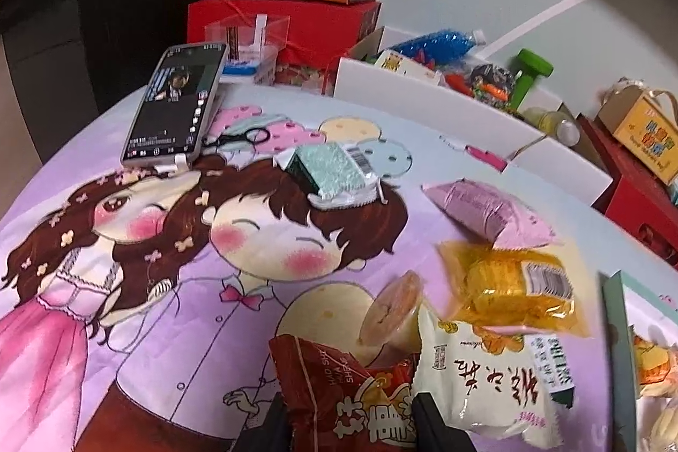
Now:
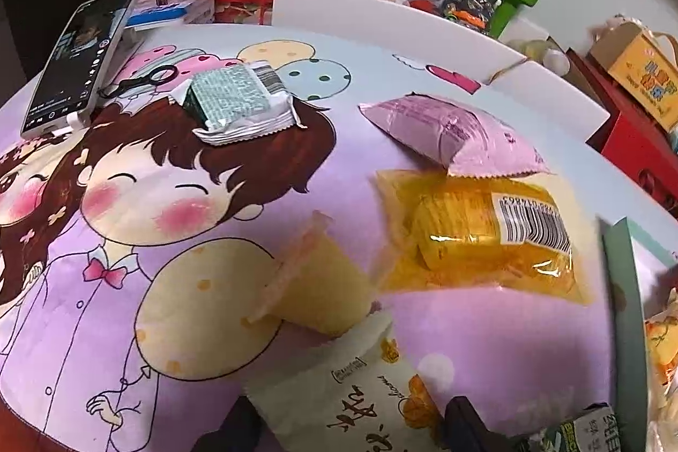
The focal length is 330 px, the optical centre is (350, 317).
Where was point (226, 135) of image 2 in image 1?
[332, 203]
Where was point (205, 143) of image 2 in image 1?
[313, 206]
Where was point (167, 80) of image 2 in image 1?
[262, 141]
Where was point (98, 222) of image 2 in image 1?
[232, 257]
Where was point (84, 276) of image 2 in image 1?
[221, 298]
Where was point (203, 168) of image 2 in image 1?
[315, 226]
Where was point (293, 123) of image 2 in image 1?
[377, 198]
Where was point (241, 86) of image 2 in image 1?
[341, 164]
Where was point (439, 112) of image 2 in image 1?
[485, 200]
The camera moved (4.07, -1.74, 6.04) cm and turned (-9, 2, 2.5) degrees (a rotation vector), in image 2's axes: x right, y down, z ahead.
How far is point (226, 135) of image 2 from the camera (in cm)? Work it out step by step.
In image 1: (332, 203)
Lens distortion: too large to triangulate
Depth by eye ~ 14.6 cm
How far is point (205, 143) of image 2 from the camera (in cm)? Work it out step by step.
In image 1: (313, 206)
Lens distortion: too large to triangulate
Depth by eye ~ 15.1 cm
